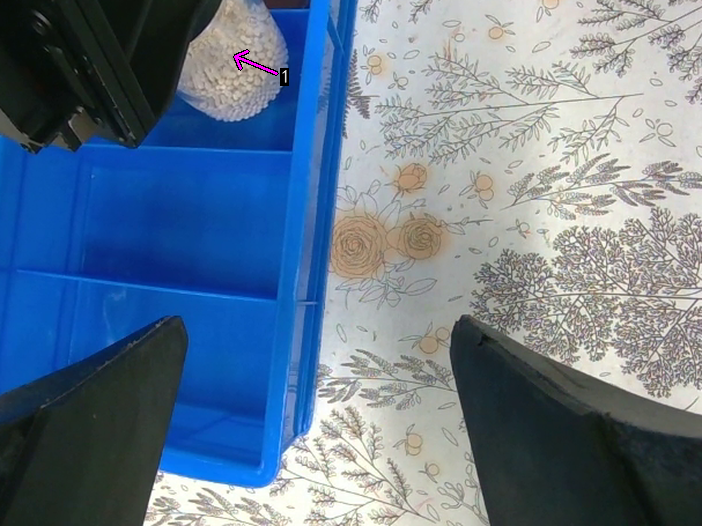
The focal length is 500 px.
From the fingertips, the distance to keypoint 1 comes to 14.2 cm.
